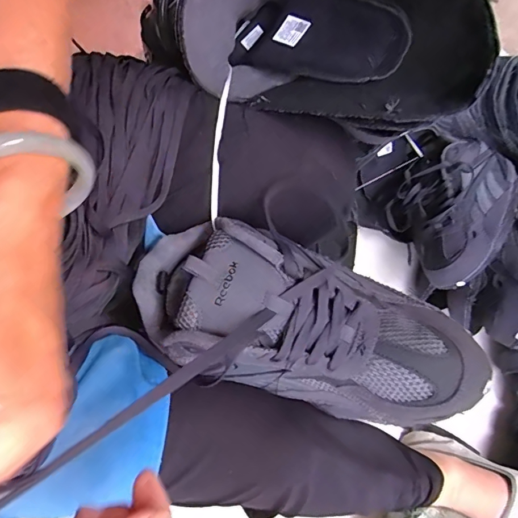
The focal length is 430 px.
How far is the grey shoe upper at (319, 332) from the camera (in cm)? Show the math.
Edge pixels: (137, 268), (482, 395)
Physical size ≈ 26.5 cm
Size in the image = √((482 − 137)² + (395 − 268)²) = 368 px
Depth = focal length × physical size ÷ size in the image = 430 × 26.5 ÷ 368 = 31.0 cm
